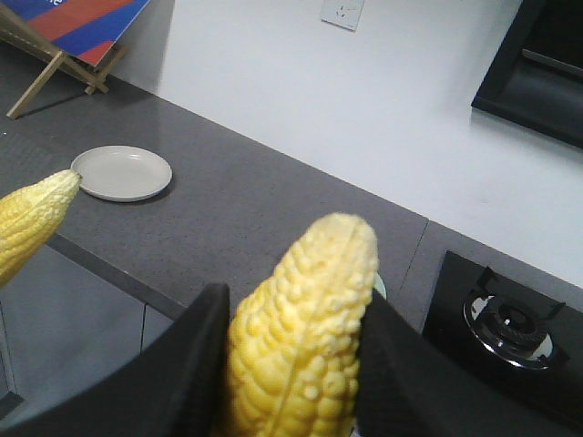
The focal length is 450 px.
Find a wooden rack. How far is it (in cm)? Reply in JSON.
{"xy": [16, 32], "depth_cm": 103.2}
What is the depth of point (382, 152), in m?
1.119
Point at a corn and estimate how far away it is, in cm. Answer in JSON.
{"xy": [292, 369], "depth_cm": 9.8}
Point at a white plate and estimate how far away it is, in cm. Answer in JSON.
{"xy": [120, 173], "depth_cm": 97.6}
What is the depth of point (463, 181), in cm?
106.5
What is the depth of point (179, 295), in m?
0.752
